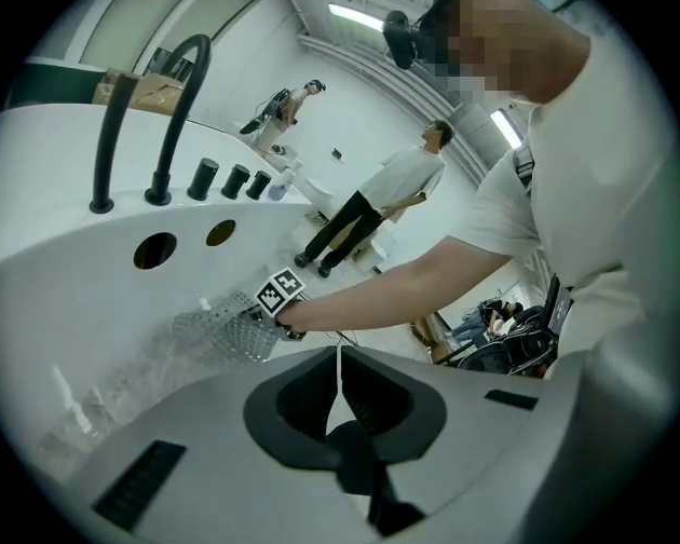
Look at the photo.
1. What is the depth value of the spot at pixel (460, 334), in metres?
2.324
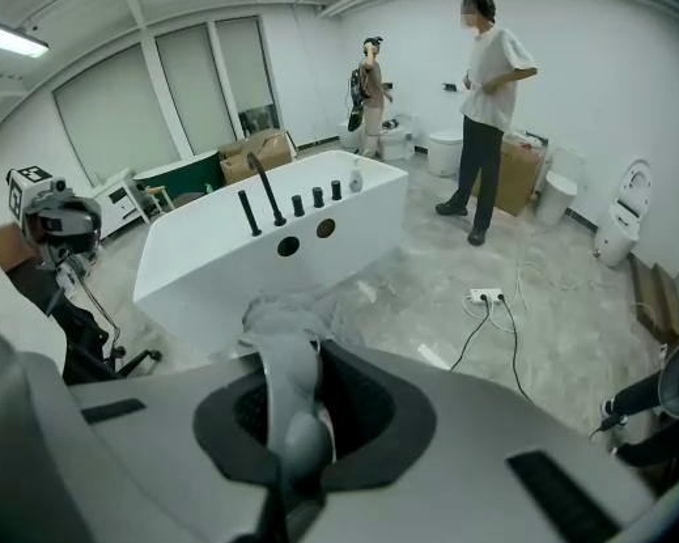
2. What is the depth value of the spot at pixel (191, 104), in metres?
1.890
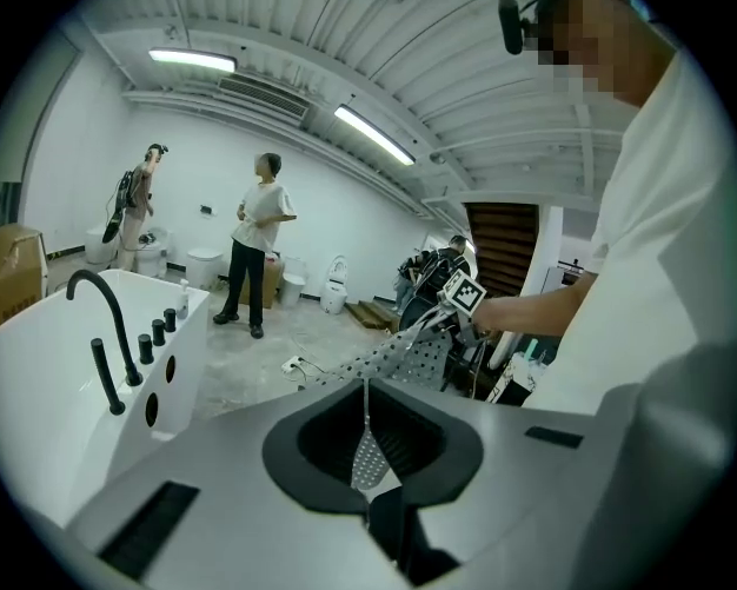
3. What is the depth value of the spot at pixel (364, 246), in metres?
3.472
